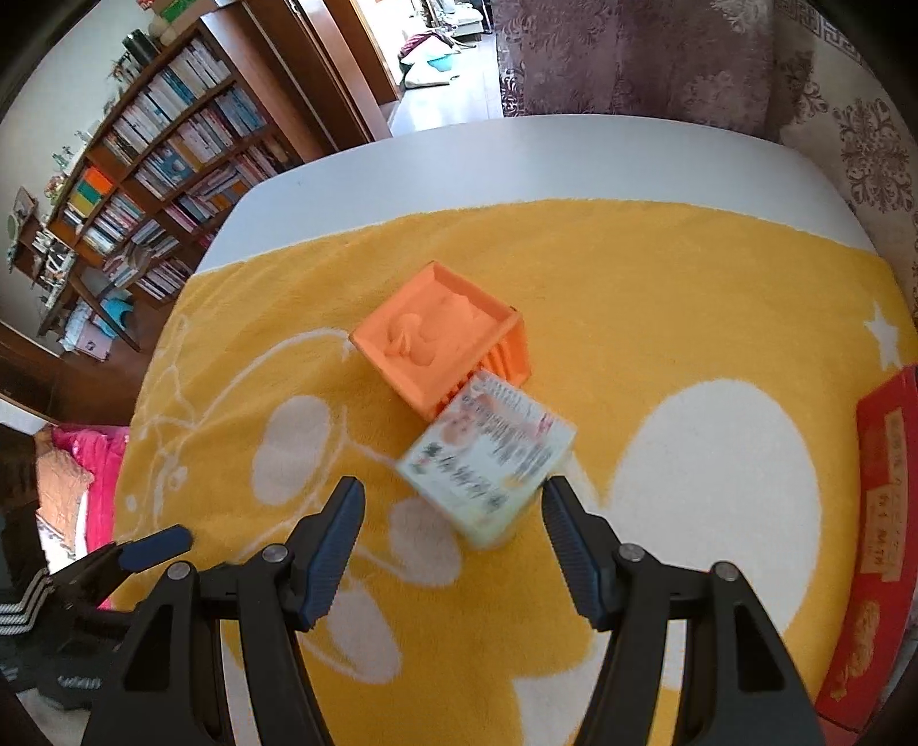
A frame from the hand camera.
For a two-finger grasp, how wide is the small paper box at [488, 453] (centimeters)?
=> 4.4 centimeters wide.
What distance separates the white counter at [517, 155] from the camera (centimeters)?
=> Approximately 25.3 centimeters.
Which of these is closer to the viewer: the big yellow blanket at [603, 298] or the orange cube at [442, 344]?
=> Pretty sure it's the orange cube.
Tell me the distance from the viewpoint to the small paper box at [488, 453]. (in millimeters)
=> The depth is 118 millimeters.
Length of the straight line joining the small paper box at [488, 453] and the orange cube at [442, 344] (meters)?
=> I get 0.045 meters.
